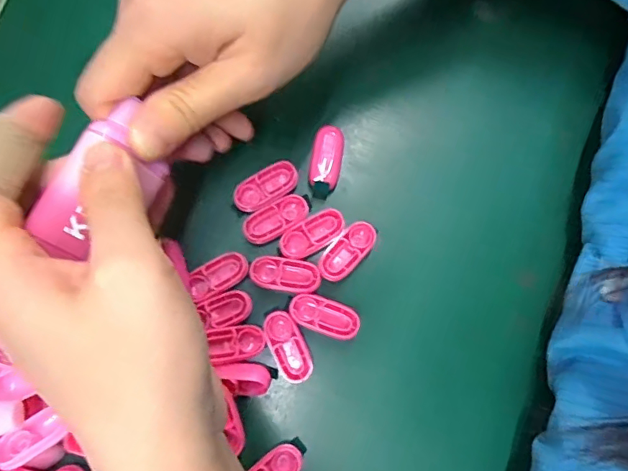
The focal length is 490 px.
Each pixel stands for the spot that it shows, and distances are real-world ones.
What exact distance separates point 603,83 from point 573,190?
2.33 inches

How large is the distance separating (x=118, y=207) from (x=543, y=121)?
22.4 centimetres

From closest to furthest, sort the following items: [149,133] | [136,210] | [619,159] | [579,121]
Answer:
[136,210] < [149,133] < [619,159] < [579,121]

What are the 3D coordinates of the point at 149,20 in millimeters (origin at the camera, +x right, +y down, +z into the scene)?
(-55, -72, 164)

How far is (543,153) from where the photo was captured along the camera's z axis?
0.864ft

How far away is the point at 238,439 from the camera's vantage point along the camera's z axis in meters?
0.219

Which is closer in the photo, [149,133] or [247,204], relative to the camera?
[149,133]

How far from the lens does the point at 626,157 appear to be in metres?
0.214

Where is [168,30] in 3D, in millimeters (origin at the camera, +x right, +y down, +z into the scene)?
(-49, -69, 166)

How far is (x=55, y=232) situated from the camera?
0.167 metres

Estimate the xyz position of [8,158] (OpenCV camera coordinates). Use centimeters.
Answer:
(-10.1, -2.5, 16.2)

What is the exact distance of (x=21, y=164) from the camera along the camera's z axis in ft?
0.542

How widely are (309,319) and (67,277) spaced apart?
0.115 meters

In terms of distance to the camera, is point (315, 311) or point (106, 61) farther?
point (315, 311)

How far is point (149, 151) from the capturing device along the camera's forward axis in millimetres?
179

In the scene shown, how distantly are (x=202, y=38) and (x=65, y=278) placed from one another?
9.2 cm

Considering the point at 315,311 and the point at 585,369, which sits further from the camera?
the point at 315,311

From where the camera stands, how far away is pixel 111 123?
17.8cm

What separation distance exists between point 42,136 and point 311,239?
123mm

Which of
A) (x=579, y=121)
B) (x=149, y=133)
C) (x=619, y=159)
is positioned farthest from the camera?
(x=579, y=121)

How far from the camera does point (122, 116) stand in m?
0.181

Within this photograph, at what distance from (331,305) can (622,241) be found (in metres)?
0.132

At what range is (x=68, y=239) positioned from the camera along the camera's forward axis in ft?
0.557
